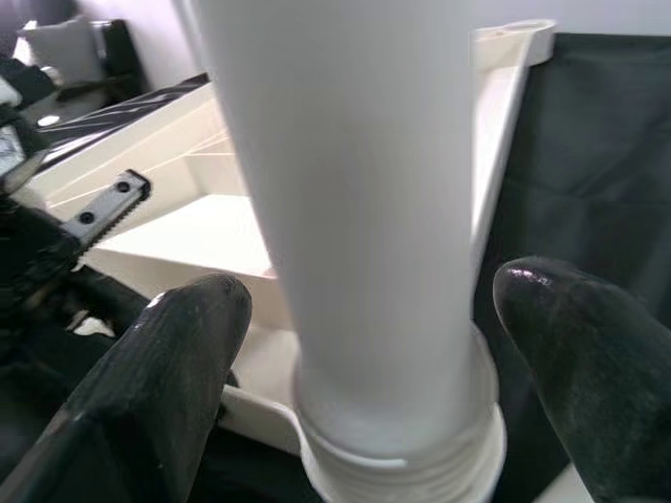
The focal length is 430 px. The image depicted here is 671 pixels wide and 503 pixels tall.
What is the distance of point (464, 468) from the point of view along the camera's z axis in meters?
0.091

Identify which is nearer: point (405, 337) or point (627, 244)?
point (405, 337)

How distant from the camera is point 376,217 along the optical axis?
0.064 metres

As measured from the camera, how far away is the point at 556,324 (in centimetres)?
7.6

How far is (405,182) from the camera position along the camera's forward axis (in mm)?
63

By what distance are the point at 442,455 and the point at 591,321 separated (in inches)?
1.63

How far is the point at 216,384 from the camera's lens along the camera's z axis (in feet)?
0.252

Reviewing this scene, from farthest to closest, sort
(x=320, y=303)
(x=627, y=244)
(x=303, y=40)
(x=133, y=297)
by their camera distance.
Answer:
(x=627, y=244)
(x=133, y=297)
(x=320, y=303)
(x=303, y=40)

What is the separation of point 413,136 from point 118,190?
0.133m

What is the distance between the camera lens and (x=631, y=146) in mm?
300

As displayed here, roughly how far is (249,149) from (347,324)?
0.034 meters

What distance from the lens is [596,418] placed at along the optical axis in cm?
6.5

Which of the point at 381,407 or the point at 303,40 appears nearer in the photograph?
the point at 303,40

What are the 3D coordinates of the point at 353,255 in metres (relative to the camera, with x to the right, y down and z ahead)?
(0.003, 0.001, 0.067)

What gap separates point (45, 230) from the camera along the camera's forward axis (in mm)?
134

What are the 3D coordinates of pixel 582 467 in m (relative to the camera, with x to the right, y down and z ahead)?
(0.040, 0.036, 0.069)

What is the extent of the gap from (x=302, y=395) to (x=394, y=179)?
0.191 feet
